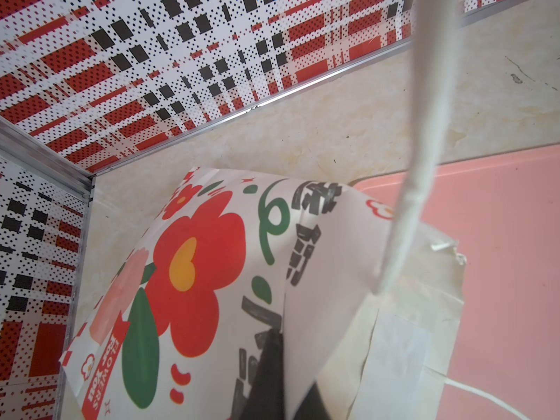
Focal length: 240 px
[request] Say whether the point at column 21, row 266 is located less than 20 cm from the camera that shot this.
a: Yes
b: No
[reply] b
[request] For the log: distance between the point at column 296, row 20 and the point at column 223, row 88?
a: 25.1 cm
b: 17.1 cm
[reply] b
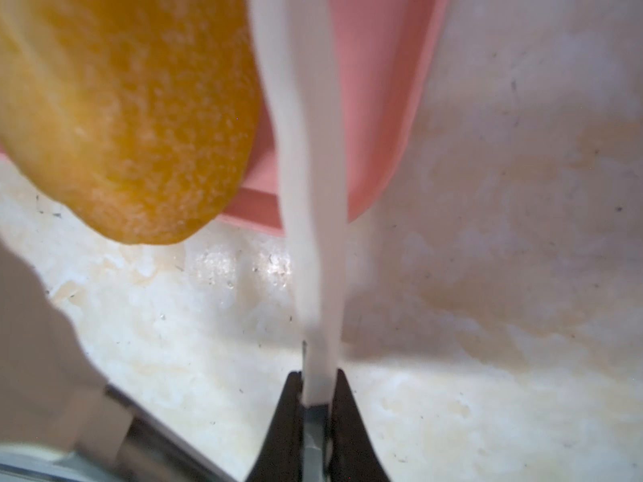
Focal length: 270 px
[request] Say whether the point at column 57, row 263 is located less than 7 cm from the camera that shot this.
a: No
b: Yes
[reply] a
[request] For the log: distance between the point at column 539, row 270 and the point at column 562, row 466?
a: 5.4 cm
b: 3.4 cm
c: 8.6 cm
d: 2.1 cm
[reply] c
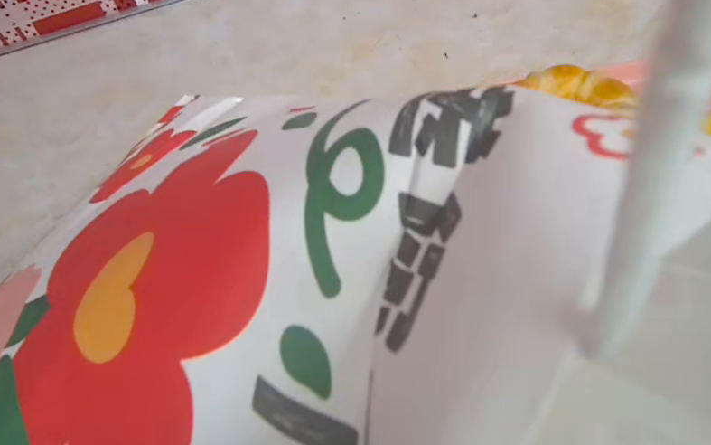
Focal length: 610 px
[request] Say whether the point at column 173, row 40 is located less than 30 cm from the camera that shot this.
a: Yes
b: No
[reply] b
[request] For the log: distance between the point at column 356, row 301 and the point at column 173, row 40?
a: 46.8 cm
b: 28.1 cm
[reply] a
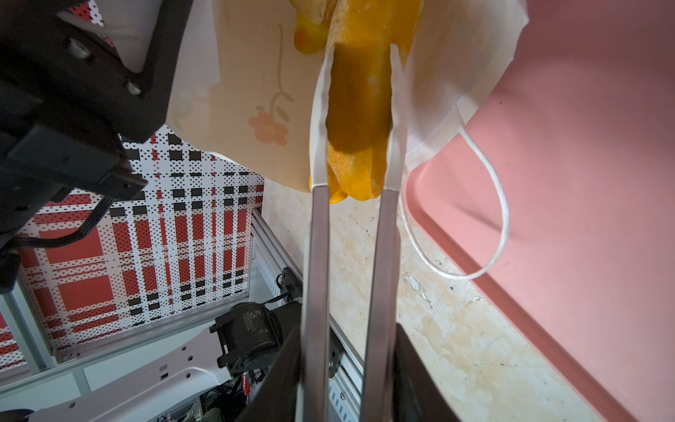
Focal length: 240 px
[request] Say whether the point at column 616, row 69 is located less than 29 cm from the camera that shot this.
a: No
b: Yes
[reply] b
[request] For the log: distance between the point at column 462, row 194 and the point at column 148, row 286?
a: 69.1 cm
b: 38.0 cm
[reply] a
